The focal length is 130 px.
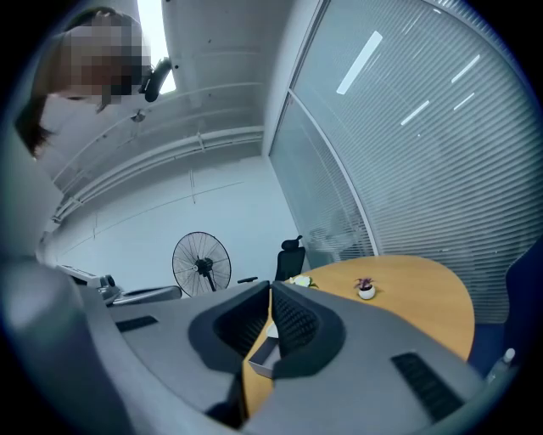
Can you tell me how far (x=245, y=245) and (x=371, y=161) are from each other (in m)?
1.688

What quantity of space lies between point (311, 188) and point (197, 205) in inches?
66.63

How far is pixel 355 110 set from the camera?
21.68 inches

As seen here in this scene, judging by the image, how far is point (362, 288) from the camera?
0.386 m

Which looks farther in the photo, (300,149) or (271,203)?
(271,203)

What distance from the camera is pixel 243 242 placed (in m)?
1.789

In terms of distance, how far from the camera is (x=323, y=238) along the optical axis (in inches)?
50.22

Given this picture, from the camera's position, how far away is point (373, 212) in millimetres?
685

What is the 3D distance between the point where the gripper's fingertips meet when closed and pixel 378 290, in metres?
0.565

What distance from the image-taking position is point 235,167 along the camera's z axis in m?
2.094

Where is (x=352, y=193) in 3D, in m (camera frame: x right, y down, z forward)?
(0.534, -0.171, 0.778)

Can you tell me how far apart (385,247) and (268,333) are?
81.6 centimetres

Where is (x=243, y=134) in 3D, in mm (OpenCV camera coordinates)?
(-494, -1362, 1832)

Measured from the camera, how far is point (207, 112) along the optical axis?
1679mm

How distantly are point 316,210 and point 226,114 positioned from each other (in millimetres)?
2418

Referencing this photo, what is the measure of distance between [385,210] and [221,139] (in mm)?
2200

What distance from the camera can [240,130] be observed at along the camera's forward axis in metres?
1.700

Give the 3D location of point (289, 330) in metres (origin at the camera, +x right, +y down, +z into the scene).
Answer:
(0.010, 0.072, 0.067)

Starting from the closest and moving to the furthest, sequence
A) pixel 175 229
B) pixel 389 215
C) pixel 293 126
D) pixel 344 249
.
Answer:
pixel 389 215, pixel 344 249, pixel 293 126, pixel 175 229

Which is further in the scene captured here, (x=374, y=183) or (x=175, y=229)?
(x=175, y=229)

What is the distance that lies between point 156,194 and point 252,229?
1845 millimetres

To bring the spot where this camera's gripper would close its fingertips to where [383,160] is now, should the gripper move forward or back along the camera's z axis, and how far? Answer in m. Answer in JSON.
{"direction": "forward", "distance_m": 0.426}

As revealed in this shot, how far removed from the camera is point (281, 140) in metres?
1.479

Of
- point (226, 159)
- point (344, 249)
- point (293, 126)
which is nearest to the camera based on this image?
point (344, 249)

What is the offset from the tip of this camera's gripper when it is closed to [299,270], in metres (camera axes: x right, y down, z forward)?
(0.276, 0.476, 1.130)

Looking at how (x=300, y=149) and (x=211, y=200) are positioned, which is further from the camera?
(x=211, y=200)

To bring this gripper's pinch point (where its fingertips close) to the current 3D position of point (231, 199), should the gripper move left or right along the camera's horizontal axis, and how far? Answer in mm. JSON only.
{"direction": "left", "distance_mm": 654}
